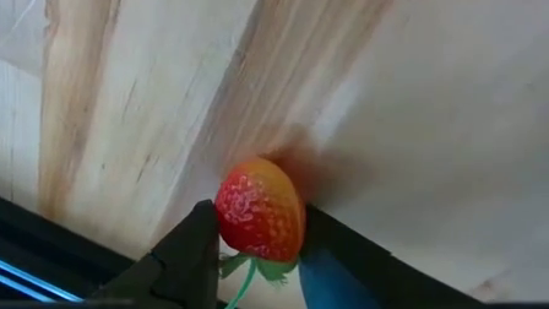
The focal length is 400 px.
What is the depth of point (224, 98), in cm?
9.1
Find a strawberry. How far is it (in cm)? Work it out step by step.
Location: (260, 207)
Endpoints: (259, 158), (259, 271)
Apparent size = 271 - 158 = 113 px
True size: about 2.8 cm
Distance = focal length * true size / apparent size = 400 * 2.8 / 113 = 9.9 cm
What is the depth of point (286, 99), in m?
0.09
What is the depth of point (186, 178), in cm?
11.2
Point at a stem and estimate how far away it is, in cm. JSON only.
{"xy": [230, 307], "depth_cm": 14.2}
